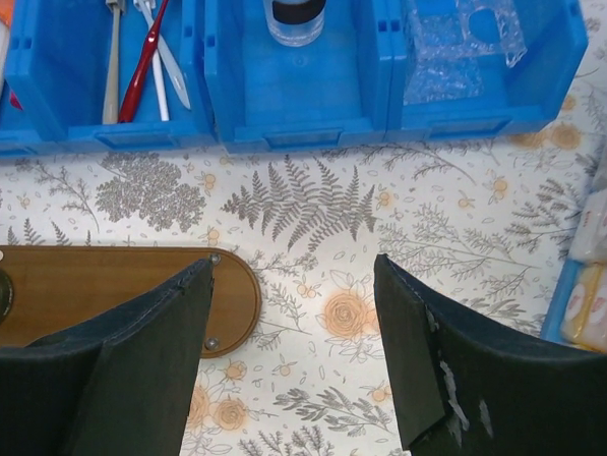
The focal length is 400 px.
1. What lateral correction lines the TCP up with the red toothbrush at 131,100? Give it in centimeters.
left by 18cm
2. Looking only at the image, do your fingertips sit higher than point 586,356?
yes
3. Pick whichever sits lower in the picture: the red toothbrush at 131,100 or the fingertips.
the fingertips
